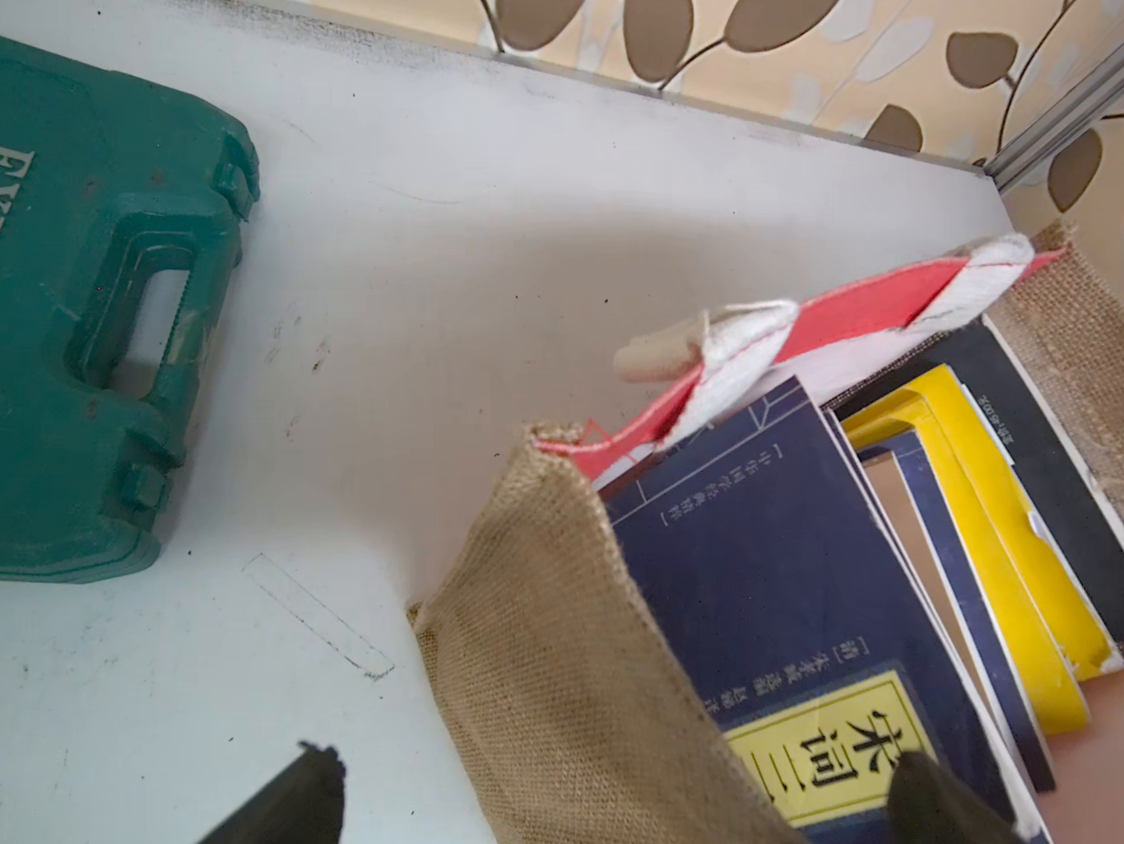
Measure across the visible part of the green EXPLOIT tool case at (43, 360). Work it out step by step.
Actual span ~ 25.0 cm
Endpoints: (43, 52), (43, 579)
Span in the image = 579 - 52 = 527 px
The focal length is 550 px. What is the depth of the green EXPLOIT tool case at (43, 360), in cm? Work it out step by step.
Distance = focal length * actual span / span in the image = 550 * 25.0 / 527 = 26.1 cm
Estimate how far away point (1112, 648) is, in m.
0.252
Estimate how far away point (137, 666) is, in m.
0.259
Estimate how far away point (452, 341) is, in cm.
37.0
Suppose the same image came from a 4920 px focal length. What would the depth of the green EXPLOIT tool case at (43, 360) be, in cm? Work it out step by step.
Distance = focal length * actual span / span in the image = 4920 * 25.0 / 527 = 233.4 cm
